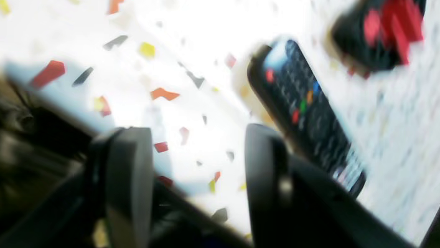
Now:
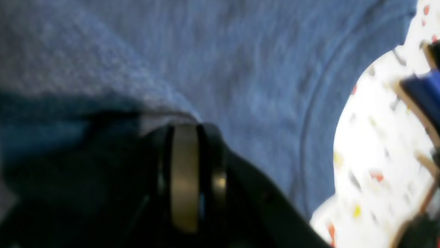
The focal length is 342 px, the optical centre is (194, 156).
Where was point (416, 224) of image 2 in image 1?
[350, 14]
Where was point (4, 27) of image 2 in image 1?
out of view
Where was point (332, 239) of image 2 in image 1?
[274, 15]
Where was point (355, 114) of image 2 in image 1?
out of view
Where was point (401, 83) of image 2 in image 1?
out of view
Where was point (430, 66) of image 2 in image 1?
out of view
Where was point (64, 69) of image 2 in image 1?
out of view
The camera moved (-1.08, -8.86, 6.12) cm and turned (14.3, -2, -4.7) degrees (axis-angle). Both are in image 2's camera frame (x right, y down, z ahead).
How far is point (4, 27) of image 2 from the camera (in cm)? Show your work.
Same point in image 1: out of view, so can't triangulate
Estimated depth: about 10.9 cm
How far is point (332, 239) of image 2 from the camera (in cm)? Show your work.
Same point in image 1: (274, 15)
Lens distortion: small
Without the rotation = (274, 15) rotated by (-14.3, 2, 4.7) degrees = (288, 113)
Disparity in y = 113 - 239 = -126 px
Pixels from centre = 113 - 156 = -43 px
Depth = (focal length * move down - pixels from centre * move ahead) / disparity = (342 * (-8.86) - (-43) * 6.12) / (-126) = (-3030.12 - (-263.16)) / (-126) = -2766.96 / (-126) = 22.0 cm
